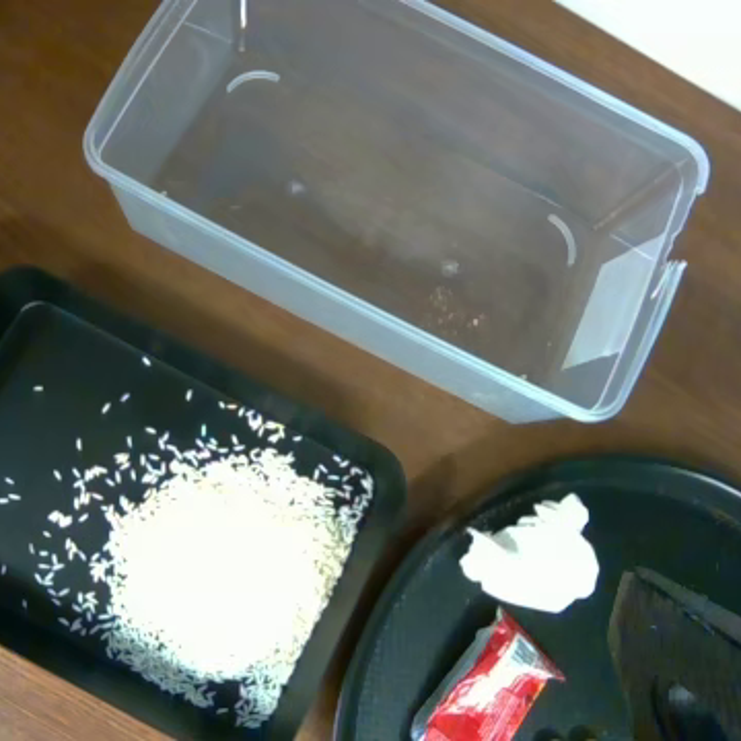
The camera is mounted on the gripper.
range to the round tray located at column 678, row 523 from gripper tips (inches): 16.7
forward end effector travel left to the white tissue (inches): 8.7
the white tissue left-right relation to gripper: right
